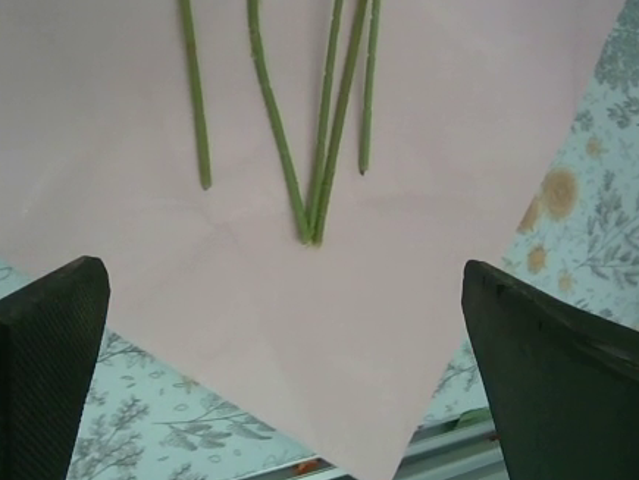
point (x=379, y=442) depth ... 38 cm.
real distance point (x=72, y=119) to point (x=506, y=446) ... 23 cm.
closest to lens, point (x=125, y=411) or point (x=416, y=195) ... Point (x=125, y=411).
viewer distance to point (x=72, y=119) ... 26 cm.
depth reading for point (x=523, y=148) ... 42 cm.
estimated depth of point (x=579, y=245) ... 46 cm.
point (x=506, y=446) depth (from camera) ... 13 cm.
